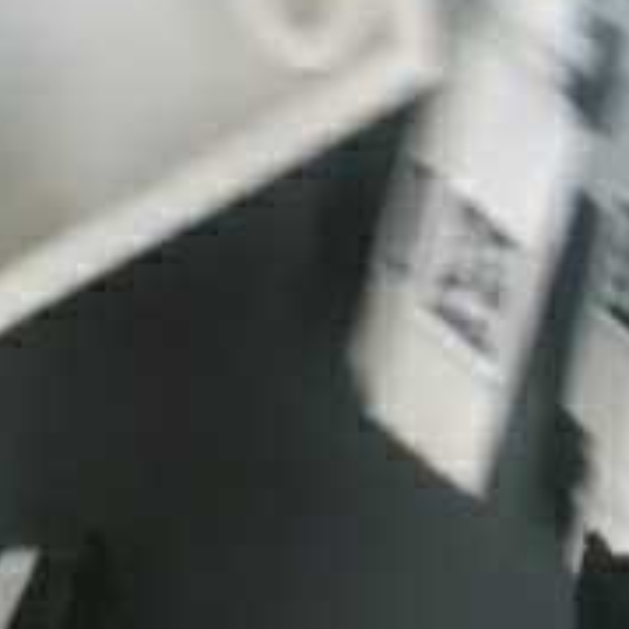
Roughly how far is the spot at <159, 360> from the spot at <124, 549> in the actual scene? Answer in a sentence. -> The Euclidean distance from the spot at <159, 360> to the spot at <124, 549> measures 3.8 centimetres.
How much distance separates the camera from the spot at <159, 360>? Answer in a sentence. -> The camera sees the spot at <159, 360> at a depth of 17.3 centimetres.
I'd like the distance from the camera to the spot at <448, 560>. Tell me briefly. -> The spot at <448, 560> is at a depth of 19.3 centimetres.
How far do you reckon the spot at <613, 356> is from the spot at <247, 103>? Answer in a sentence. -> The segment joining the spot at <613, 356> and the spot at <247, 103> has a length of 11.2 centimetres.
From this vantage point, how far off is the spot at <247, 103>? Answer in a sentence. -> Looking through the camera, the spot at <247, 103> is about 16.4 centimetres away.
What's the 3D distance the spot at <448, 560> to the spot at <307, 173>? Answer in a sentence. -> The distance from the spot at <448, 560> to the spot at <307, 173> is 8.9 centimetres.
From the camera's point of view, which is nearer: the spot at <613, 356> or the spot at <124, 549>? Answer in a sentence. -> In the comparison between the spot at <613, 356> and the spot at <124, 549>, the closer to the camera is the spot at <613, 356>.
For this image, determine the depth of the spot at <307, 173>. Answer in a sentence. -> Looking through the camera, the spot at <307, 173> is about 16.9 centimetres away.
